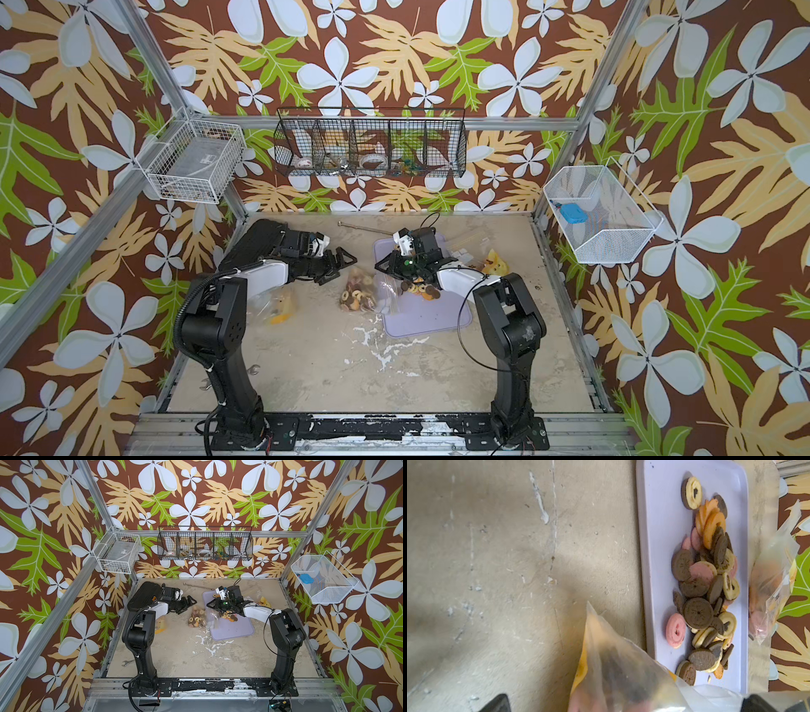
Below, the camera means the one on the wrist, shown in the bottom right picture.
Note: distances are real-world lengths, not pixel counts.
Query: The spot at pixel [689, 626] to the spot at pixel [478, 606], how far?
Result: approximately 21.3 cm
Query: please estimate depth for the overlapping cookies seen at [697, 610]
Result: approximately 23.8 cm
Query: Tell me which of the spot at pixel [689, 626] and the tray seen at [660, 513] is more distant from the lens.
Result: the spot at pixel [689, 626]
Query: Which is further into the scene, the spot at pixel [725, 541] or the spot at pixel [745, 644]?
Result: the spot at pixel [745, 644]
